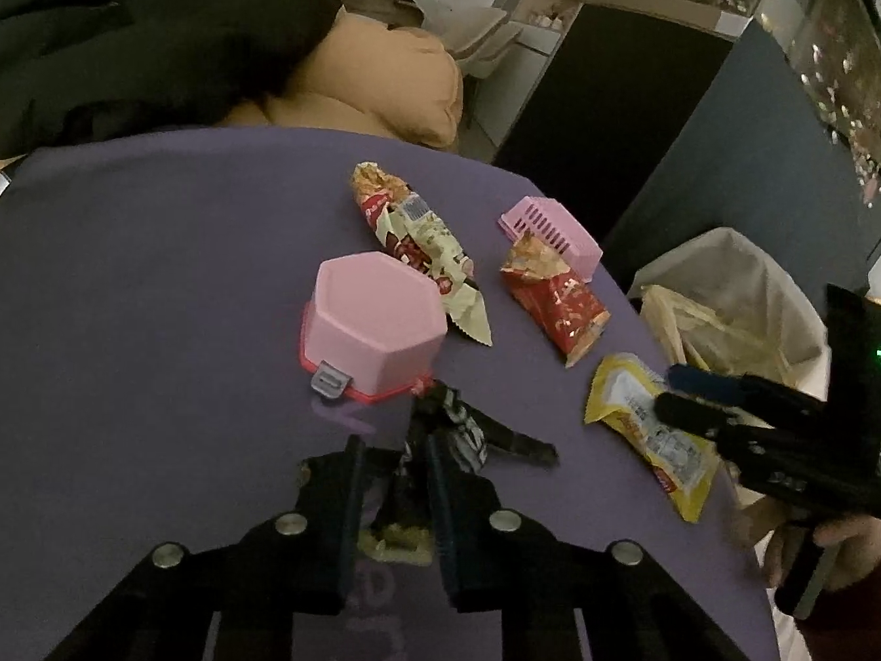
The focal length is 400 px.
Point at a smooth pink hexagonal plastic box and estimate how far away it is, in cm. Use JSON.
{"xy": [376, 321], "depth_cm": 16.3}
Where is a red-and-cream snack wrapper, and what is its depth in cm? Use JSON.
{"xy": [402, 221], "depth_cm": 22.5}
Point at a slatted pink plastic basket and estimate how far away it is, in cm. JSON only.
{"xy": [536, 215], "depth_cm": 29.3}
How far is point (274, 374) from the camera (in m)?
0.17
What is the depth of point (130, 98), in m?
0.23
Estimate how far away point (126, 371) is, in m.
0.15
